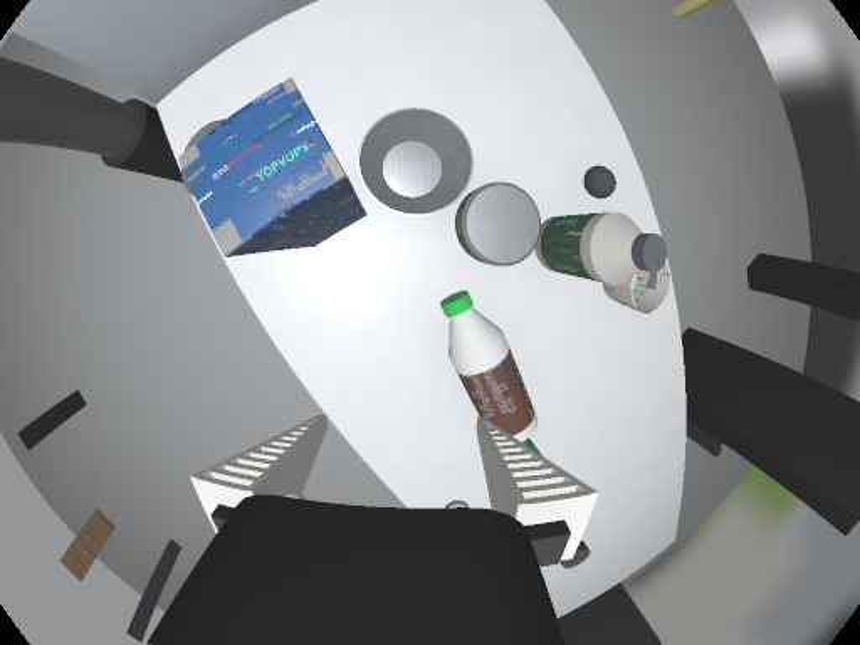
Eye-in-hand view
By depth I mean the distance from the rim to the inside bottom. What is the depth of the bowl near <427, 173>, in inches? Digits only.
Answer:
1.4
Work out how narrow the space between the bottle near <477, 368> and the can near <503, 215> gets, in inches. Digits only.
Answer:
1.3
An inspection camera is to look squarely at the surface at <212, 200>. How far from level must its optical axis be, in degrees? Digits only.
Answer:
90
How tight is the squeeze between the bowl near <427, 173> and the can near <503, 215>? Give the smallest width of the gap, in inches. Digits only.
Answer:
0.5
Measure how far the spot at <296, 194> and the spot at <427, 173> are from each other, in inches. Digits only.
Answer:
8.5
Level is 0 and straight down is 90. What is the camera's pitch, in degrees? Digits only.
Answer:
73
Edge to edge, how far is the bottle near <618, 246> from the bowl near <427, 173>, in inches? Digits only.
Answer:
3.9
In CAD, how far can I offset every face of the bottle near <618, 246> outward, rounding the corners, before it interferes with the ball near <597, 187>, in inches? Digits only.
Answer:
1.5
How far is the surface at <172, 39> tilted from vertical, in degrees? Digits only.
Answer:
0
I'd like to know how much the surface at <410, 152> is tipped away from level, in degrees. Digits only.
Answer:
0
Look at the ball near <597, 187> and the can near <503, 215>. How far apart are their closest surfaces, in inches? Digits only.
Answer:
3.2
